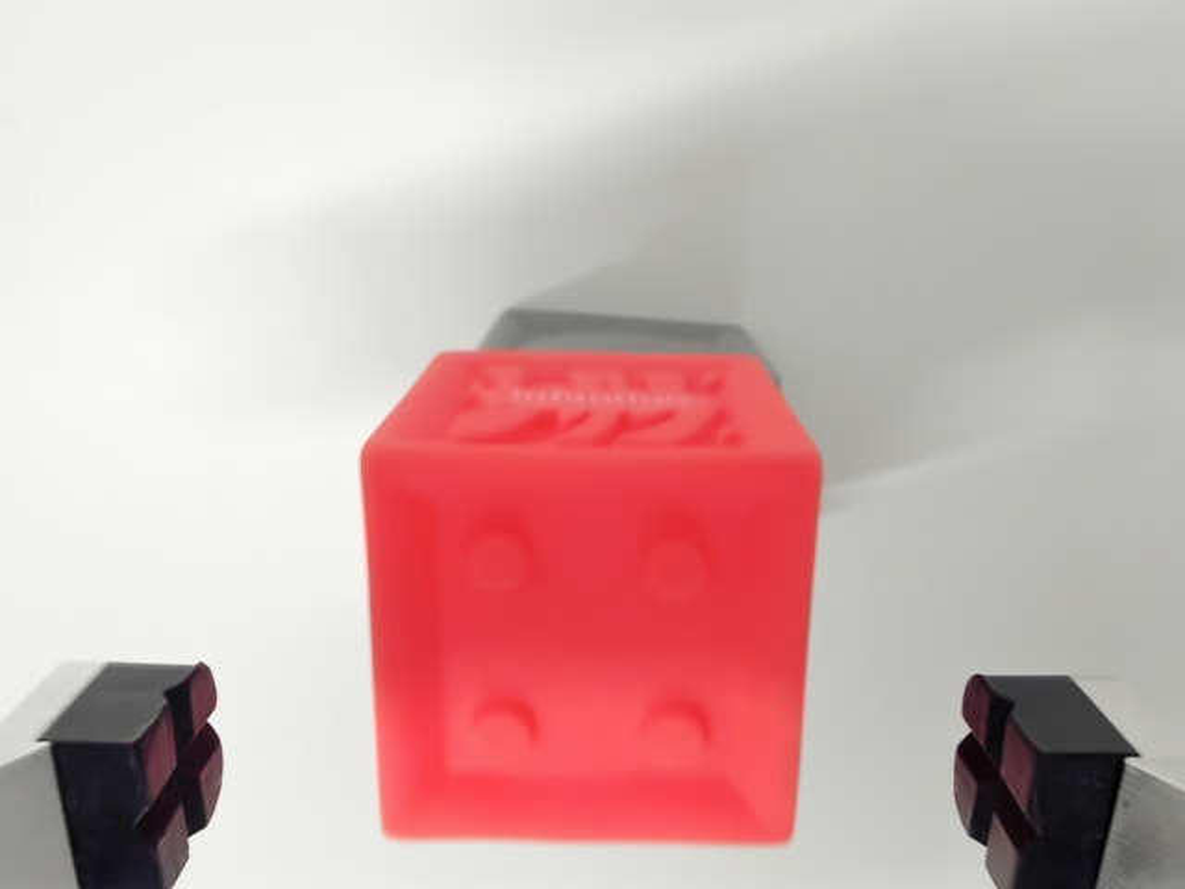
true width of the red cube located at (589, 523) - 0.054 meters
